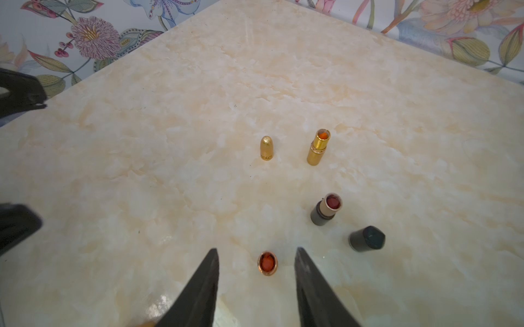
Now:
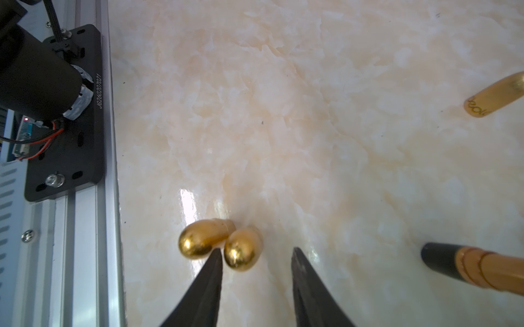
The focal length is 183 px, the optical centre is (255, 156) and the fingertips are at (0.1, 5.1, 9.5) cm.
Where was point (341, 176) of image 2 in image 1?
[202, 242]
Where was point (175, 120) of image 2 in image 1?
[64, 268]
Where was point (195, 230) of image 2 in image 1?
out of view
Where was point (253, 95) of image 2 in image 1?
[128, 213]
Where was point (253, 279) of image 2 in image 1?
out of view
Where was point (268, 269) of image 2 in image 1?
out of view
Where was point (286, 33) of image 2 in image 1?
[144, 155]
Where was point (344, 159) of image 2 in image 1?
[201, 228]
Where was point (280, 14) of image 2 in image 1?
[136, 143]
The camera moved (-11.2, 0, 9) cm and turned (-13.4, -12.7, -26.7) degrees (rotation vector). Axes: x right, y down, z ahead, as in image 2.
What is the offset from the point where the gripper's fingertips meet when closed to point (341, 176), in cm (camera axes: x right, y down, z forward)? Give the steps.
Match in image 1: (202, 242)
Lens distortion: small
With the camera's turn undone = (202, 242) rotated by (13.4, 12.7, 26.7) degrees = (225, 173)
Parallax in x = 225 − 341 = -116 px
Pixels from centre = 225 − 255 = -30 px
Depth = (focal length × move right − pixels from centre × move ahead) ÷ parallax = (183 × (-11.2) − (-30) × 9) ÷ (-116) = (-2049.6 − (-270)) ÷ (-116) = -1779.6 ÷ (-116) = 15.3 cm
Right of the camera = (x − centre x) × depth ÷ focal length = (341 − 255) × 15.3 ÷ 183 = 7.2 cm
Down from the camera = (y − centre y) × depth ÷ focal length = (176 − 156) × 15.3 ÷ 183 = 1.7 cm
Offset = (right, down, depth) − fingertips = (7.2, 1.7, 15.3) − (0.1, 5.1, 9.5) = (7.1, -3.4, 5.8) cm
Between the fingers? no
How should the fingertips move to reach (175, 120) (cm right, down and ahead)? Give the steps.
Match in image 1: (64, 268)
Lens distortion: small
With the camera's turn undone = (64, 268) rotated by (13.4, 12.7, 26.7) degrees = (126, 138)
Parallax in x = 126 − 175 = -49 px
Pixels from centre = 126 − 255 = -129 px
Depth = (focal length × move right − pixels from centre × move ahead) ÷ parallax = (183 × (-11.2) − (-129) × 9) ÷ (-49) = (-2049.6 − (-1161)) ÷ (-49) = -888.6 ÷ (-49) = 18.1 cm
Right of the camera ≈ -8.0 cm
Down from the camera ≈ -3.4 cm
Offset = (right, down, depth) − fingertips = (-8.0, -3.4, 18.1) − (0.1, 5.1, 9.5) = (-8.1, -8.5, 8.6) cm
Between the fingers? no
